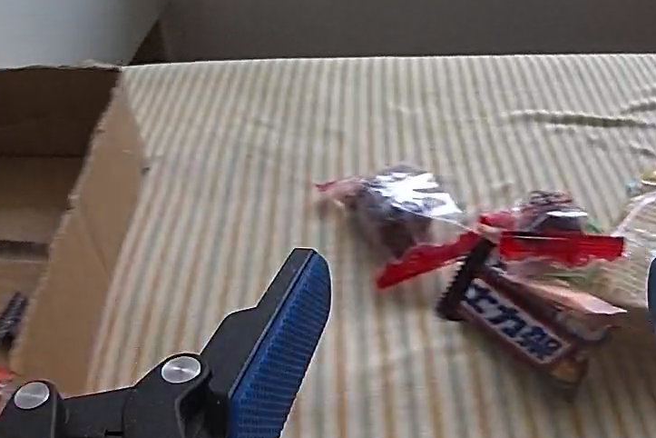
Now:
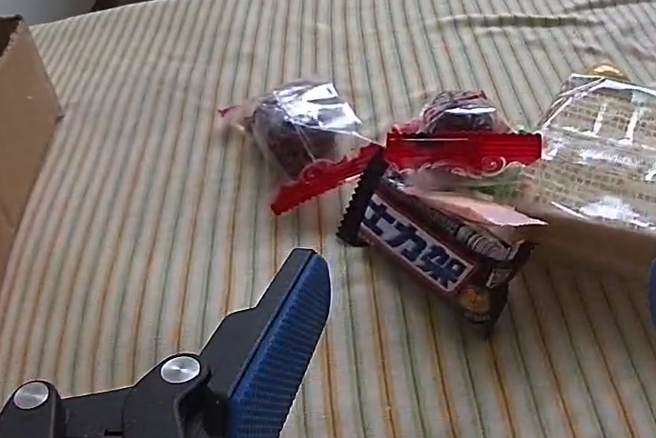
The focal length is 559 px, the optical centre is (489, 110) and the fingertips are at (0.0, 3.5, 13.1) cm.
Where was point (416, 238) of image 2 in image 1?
[517, 319]
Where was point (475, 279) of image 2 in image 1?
[569, 355]
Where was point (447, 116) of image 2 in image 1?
[549, 218]
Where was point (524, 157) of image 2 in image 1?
[609, 255]
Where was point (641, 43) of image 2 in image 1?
out of view
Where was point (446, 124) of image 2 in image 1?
[548, 225]
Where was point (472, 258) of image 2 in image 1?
[568, 338]
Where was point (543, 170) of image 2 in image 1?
[621, 266]
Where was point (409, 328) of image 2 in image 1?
[505, 392]
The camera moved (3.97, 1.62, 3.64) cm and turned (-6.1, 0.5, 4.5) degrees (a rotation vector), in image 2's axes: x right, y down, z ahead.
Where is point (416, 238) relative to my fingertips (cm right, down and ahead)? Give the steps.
Match in image 1: (517, 319)
Lens distortion: small
Corrected for the turn = (517, 319) rotated by (6.1, -0.5, -4.5) degrees = (525, 251)
Disparity in x = 525 − 416 = 109 px
Pixels from centre = 525 − 489 = 36 px
Depth = (focal length × move right − pixels from centre × move ahead) / disparity = (559 × 3.97 − 36 × 3.64) / 109 = (2219.23 − 131.04) / 109 = 2088.19 / 109 = 19.2 cm
Right of the camera = (x − centre x) × depth / focal length = (416 − 489) × 19.2 / 559 = -2.5 cm
Down from the camera = (y − centre y) × depth / focal length = (238 − 110) × 19.2 / 559 = 4.4 cm
From the fingertips = (right, down, depth) − fingertips = (-2.5, 4.4, 19.2) − (0.0, 3.5, 13.1) = (-2.5, 0.9, 6.1) cm
Between the fingers? no
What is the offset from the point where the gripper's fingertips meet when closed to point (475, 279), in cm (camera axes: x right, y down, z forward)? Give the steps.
Match in image 1: (569, 355)
Lens distortion: too large to triangulate
Estimated depth ≈ 17.3 cm
Right of the camera ≈ -0.4 cm
Down from the camera ≈ 5.4 cm
From the fingertips = (right, down, depth) − fingertips = (-0.4, 5.4, 17.3) − (0.0, 3.5, 13.1) = (-0.4, 1.9, 4.2) cm
Between the fingers? no
